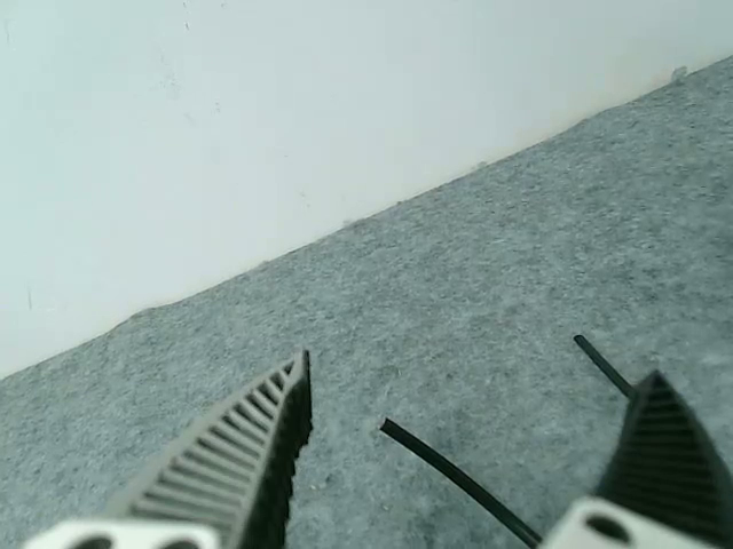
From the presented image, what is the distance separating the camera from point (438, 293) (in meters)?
0.333

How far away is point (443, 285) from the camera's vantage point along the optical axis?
33.7 centimetres

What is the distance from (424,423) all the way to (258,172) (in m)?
0.239

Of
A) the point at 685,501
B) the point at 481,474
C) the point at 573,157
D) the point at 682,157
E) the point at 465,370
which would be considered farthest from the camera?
the point at 573,157

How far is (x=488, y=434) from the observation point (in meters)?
0.243

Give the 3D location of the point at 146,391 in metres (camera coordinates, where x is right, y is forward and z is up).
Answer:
(-0.150, 0.360, -0.082)

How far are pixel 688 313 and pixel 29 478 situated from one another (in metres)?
0.400

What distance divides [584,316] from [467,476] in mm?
112

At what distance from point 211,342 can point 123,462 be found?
9.6 centimetres

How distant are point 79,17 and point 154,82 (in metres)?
0.055

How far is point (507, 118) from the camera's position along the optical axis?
0.433 metres

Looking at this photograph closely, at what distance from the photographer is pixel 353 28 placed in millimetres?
362

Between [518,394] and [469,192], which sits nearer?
[518,394]

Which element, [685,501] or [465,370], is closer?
[685,501]

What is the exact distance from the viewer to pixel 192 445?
9.1 cm

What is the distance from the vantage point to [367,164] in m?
0.422

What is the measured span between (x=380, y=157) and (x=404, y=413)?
22.8 centimetres

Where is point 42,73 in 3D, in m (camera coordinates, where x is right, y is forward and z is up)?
(-0.204, 0.330, 0.128)

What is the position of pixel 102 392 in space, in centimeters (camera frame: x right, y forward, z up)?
(-18.8, 37.6, -8.6)

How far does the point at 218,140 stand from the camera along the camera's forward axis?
381 millimetres

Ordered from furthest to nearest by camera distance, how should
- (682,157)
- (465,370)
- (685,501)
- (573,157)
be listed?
(573,157)
(682,157)
(465,370)
(685,501)

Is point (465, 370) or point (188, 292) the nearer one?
point (465, 370)

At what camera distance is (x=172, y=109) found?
0.362 meters
